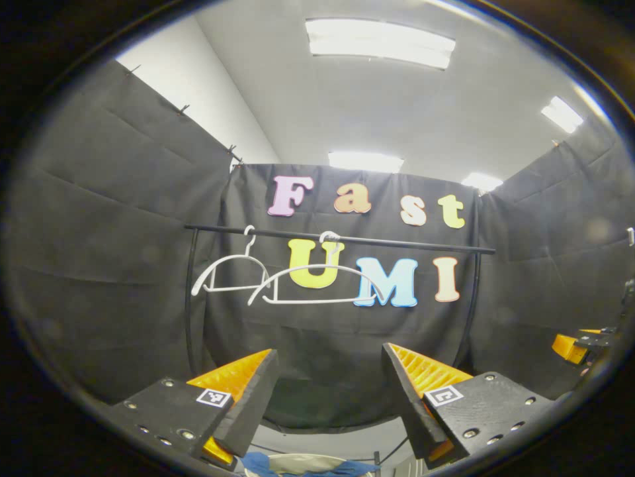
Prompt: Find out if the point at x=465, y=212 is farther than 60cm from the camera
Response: yes

